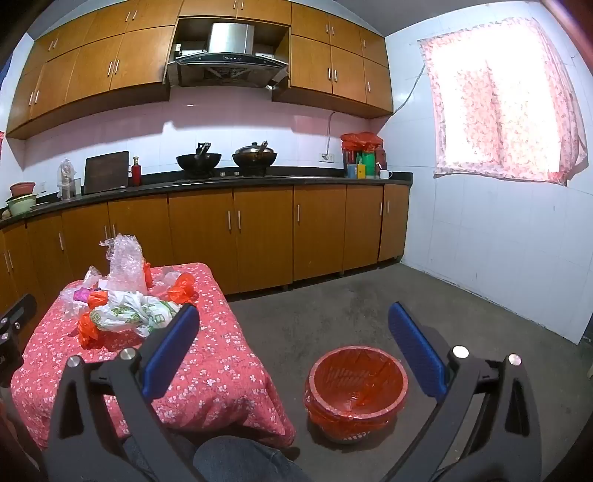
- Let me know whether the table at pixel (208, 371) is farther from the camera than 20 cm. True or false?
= true
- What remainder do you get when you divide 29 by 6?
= Dividing 29 by 6 leaves a remainder of 5.
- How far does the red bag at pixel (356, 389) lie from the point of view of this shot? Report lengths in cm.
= 63.1
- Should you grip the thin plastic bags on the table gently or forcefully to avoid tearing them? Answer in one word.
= Gently
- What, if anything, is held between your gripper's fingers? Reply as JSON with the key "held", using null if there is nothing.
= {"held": null}
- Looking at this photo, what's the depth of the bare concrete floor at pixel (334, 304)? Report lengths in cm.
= 141.0
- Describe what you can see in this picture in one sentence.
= A kitchen with brown cabinets, a dark countertop with pans on it, a table covered in a red floral cloth with crumpled plastic bags on top, and a red basket on the grey floor.
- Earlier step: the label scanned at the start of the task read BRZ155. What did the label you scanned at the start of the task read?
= It read BRZ155.
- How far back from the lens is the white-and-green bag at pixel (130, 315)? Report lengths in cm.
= 31.1
